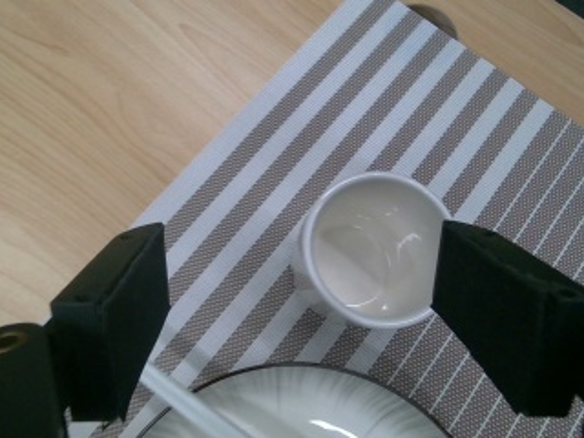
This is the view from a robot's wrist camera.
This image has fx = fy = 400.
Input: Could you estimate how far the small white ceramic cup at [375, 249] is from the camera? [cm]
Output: 22.4 cm
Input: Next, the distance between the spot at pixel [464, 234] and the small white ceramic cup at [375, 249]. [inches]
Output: 5.3 in
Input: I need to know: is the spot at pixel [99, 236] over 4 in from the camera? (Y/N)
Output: Y
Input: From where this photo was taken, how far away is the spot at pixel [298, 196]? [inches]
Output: 9.2 in
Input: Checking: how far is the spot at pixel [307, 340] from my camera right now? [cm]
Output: 21.4 cm
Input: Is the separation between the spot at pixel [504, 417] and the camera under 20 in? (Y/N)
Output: Y
